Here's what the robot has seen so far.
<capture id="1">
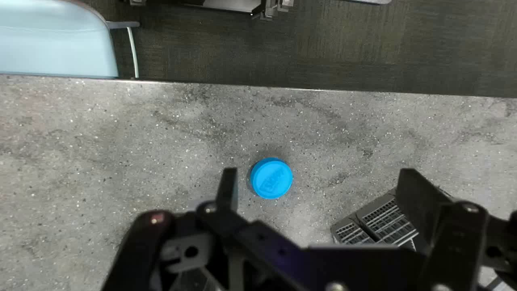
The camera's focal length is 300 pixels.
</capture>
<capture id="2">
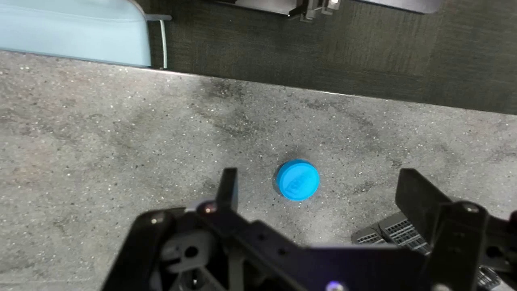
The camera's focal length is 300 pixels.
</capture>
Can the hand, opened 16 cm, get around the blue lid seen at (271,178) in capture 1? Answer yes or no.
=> Yes.
